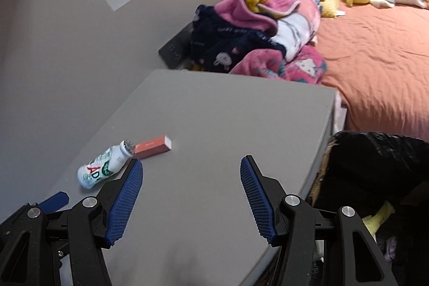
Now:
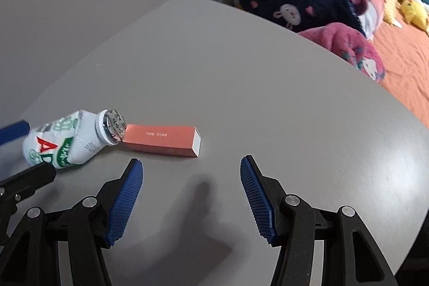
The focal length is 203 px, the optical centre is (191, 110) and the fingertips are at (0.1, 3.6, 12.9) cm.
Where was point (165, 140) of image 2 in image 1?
[152, 145]
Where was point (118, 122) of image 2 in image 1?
[131, 145]
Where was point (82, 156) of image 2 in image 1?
[116, 166]
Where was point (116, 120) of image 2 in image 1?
[130, 144]
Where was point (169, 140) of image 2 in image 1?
[154, 144]
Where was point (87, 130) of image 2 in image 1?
[116, 153]
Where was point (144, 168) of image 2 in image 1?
[143, 167]
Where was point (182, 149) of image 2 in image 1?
[161, 146]
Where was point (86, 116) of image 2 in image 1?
[114, 147]
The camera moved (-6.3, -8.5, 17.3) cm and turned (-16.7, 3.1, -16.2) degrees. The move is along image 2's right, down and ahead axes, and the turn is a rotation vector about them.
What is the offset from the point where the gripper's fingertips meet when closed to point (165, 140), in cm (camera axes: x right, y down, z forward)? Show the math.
Same point in image 1: (152, 145)
Lens distortion: small
With the camera's turn undone = (152, 145) rotated by (16.7, -3.1, 16.2) degrees = (141, 72)
Disparity in y = 72 - 140 = -68 px
Pixels from centre = 72 - 110 = -38 px
Depth = (focal length * move down - pixels from centre * move ahead) / disparity = (203 * (-8.5) - (-38) * 17.3) / (-68) = (-1725.5 - (-657.4)) / (-68) = -1068.1 / (-68) = 15.7 cm
Right of the camera = (x - centre x) * depth / focal length = (165 - 191) * 15.7 / 203 = -2.0 cm
Down from the camera = (y - centre y) * depth / focal length = (140 - 110) * 15.7 / 203 = 2.3 cm
Offset = (right, down, depth) - fingertips = (-2.0, 2.3, 15.7) - (0.1, 3.6, 12.9) = (-2.1, -1.3, 2.8) cm
Between the fingers? no
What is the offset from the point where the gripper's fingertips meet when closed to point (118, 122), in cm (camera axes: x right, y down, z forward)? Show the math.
Same point in image 1: (131, 145)
Lens distortion: small
With the camera's turn undone = (131, 145) rotated by (16.7, -3.1, 16.2) degrees = (119, 66)
Disparity in y = 66 - 122 = -56 px
Pixels from centre = 66 - 110 = -44 px
Depth = (focal length * move down - pixels from centre * move ahead) / disparity = (203 * (-8.5) - (-44) * 17.3) / (-56) = (-1725.5 - (-761.2)) / (-56) = -964.3 / (-56) = 17.2 cm
Right of the camera ~ -6.6 cm
Down from the camera ~ 1.0 cm
Offset = (right, down, depth) - fingertips = (-6.6, 1.0, 17.2) - (0.1, 3.6, 12.9) = (-6.7, -2.6, 4.3) cm
Between the fingers? no
